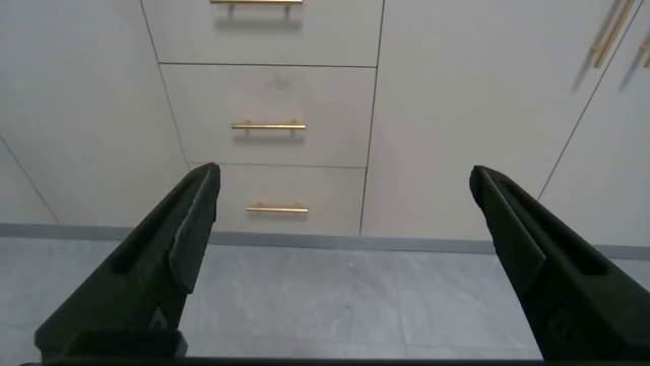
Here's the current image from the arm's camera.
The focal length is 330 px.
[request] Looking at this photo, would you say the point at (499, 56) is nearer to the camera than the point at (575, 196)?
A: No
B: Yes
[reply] B
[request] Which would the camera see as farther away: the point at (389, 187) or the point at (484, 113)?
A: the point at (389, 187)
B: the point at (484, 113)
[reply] A
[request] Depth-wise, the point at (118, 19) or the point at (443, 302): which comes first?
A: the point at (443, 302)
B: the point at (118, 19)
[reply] B
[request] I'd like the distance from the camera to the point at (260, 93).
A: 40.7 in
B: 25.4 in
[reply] B
